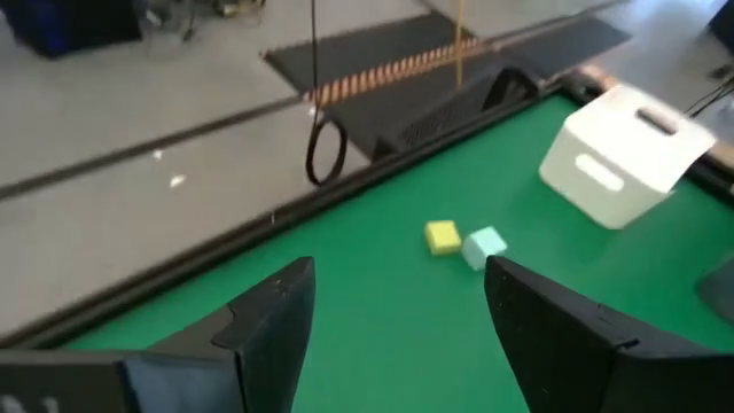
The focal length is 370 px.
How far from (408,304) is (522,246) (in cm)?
15.7

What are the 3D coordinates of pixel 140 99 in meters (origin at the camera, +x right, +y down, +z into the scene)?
(-1.039, -0.501, 1.666)

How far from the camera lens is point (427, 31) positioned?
2.480 meters

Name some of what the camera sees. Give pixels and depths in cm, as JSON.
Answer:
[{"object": "yellow cube", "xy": [443, 236], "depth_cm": 38.5}]

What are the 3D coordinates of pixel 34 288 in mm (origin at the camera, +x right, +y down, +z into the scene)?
(-994, 233, 1090)

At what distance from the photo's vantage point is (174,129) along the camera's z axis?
159.1 cm

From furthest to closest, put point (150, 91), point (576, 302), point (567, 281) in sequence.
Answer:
point (150, 91) → point (567, 281) → point (576, 302)

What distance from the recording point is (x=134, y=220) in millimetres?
1285

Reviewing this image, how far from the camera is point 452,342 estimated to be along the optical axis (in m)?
0.331

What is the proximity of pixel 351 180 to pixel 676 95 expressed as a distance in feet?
9.961

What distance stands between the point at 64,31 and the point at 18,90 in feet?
1.129

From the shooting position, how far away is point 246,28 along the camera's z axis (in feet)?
7.143

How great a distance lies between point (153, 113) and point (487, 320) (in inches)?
68.84

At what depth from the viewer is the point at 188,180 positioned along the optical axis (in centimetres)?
143.3

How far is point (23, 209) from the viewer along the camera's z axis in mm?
1241

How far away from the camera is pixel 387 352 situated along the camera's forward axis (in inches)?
12.40

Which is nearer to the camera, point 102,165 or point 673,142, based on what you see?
point 673,142

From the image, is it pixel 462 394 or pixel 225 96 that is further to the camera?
pixel 225 96
